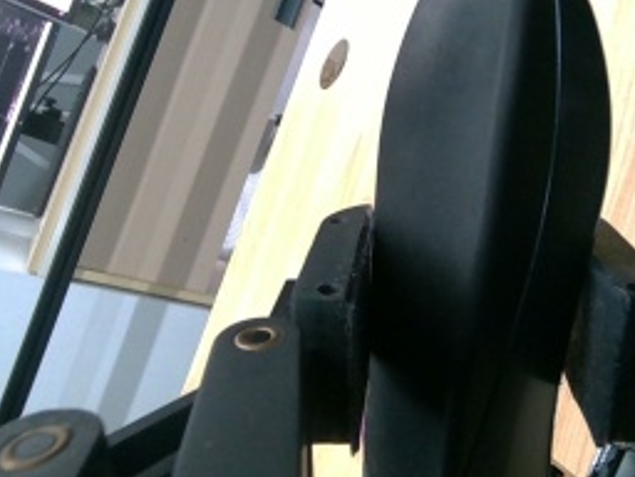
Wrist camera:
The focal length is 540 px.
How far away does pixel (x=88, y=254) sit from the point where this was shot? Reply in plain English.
In camera coordinates, pixel (x=88, y=254) has a depth of 1.40 meters.

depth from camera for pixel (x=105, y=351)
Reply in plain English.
The estimated depth of pixel (x=105, y=351) from the camera is 1.42 meters.

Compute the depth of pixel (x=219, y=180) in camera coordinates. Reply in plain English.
Pixel (x=219, y=180) is at a depth of 1.53 meters.

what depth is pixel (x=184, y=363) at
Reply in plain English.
From the lens, pixel (x=184, y=363) is about 1.51 meters away.

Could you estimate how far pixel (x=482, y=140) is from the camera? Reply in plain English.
Pixel (x=482, y=140) appears at a camera distance of 0.06 meters.

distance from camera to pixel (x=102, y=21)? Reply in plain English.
Pixel (x=102, y=21) lies at roughly 1.61 meters from the camera.

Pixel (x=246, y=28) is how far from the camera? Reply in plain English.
In camera coordinates, pixel (x=246, y=28) has a depth of 1.46 meters.

